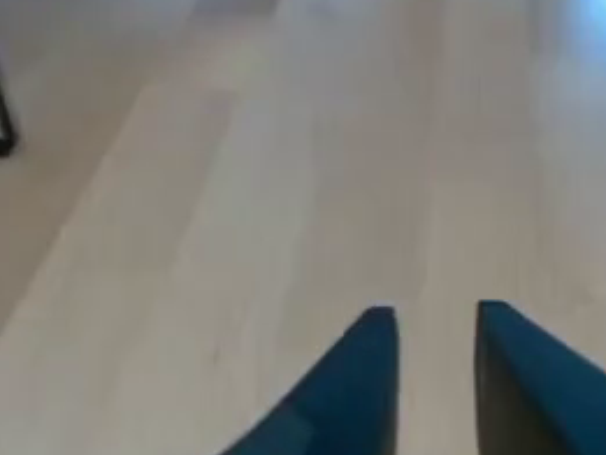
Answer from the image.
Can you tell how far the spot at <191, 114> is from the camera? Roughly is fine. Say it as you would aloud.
Thirty-five centimetres

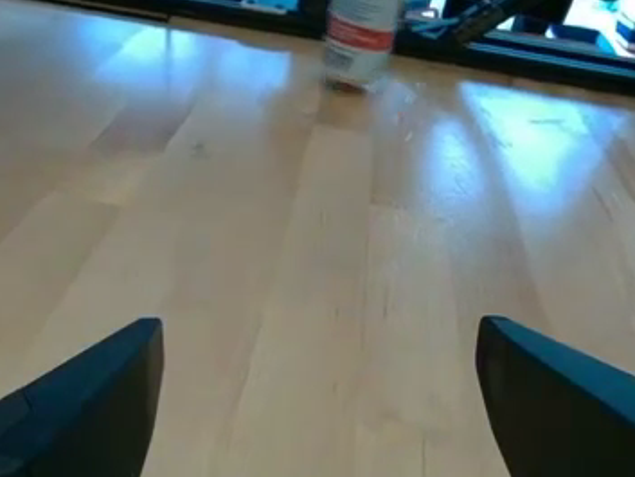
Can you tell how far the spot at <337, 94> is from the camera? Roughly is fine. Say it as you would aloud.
Fifty-one centimetres

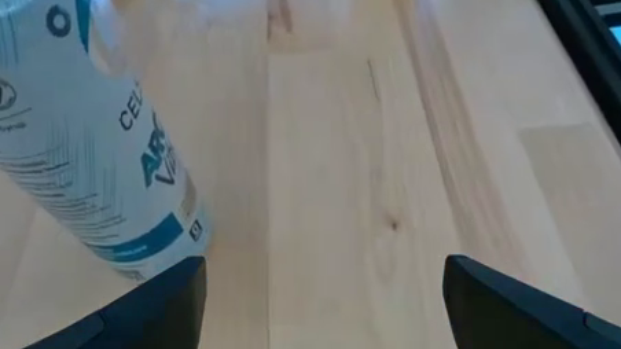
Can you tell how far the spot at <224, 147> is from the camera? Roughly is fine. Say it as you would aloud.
Twenty-seven centimetres

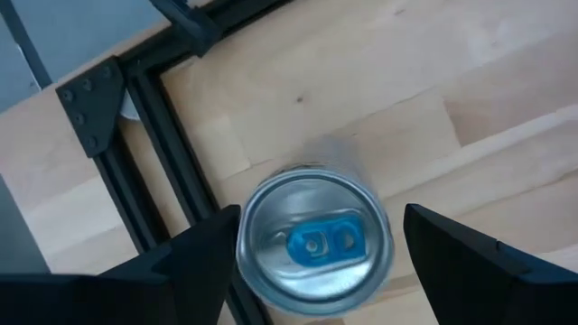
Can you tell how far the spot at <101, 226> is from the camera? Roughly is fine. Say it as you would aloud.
Twenty-six centimetres

